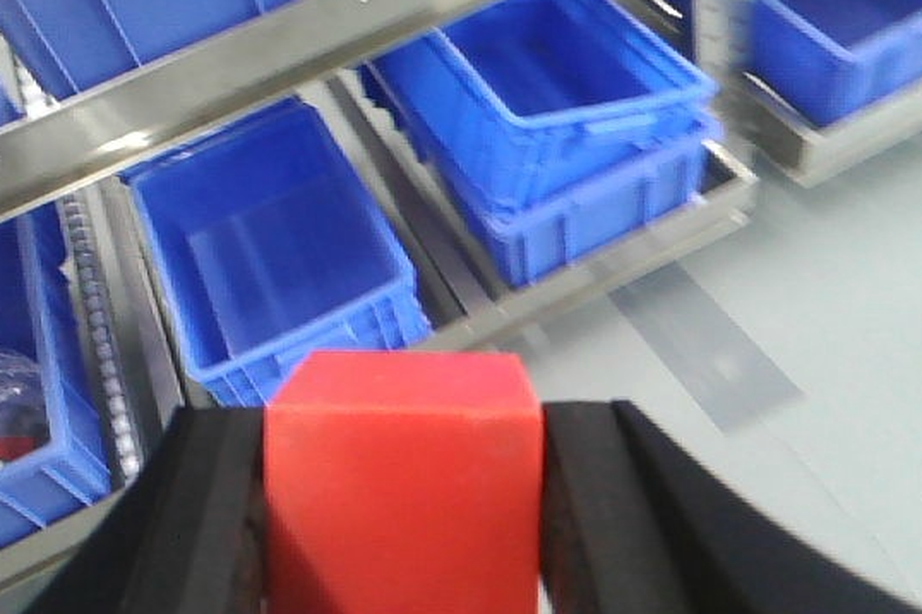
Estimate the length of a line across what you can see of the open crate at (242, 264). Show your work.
Real size ≈ 31.7 cm
Edge pixels: (166, 294), (381, 210)
Apparent size = √((381 − 166)² + (294 − 210)²) = 231 px
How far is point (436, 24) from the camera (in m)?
0.945
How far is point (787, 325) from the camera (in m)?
1.292
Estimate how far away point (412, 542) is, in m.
0.104
